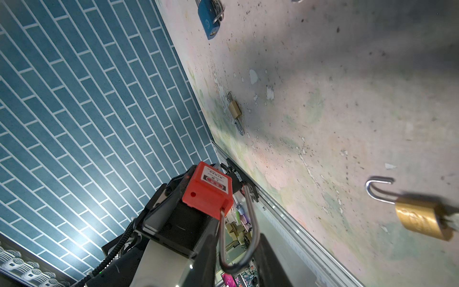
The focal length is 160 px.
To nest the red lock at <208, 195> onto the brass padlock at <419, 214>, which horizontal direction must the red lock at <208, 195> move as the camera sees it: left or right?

right

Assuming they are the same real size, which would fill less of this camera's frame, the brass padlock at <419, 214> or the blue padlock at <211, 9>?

the blue padlock

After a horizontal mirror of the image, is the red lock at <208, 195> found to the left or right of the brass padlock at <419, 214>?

right

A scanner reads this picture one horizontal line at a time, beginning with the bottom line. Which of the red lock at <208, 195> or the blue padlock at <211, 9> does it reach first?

the red lock

